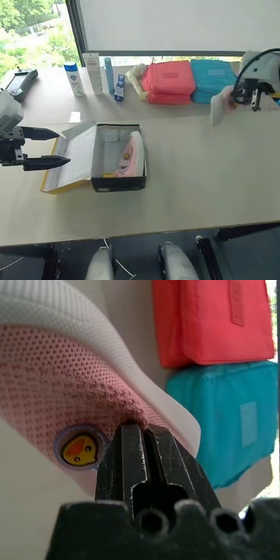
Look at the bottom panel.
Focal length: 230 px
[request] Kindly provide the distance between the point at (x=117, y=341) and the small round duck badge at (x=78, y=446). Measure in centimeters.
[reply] Close to 5.2 centimeters.
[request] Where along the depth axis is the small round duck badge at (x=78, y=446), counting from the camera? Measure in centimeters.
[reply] Depth: 10.0 centimeters.
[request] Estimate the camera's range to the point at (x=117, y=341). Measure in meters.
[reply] 0.108 meters or so.
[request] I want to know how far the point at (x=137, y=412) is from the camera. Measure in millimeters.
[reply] The point at (x=137, y=412) sits about 95 millimeters away.
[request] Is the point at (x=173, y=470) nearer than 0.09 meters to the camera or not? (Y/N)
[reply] Y
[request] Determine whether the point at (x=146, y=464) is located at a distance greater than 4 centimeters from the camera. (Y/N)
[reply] Y
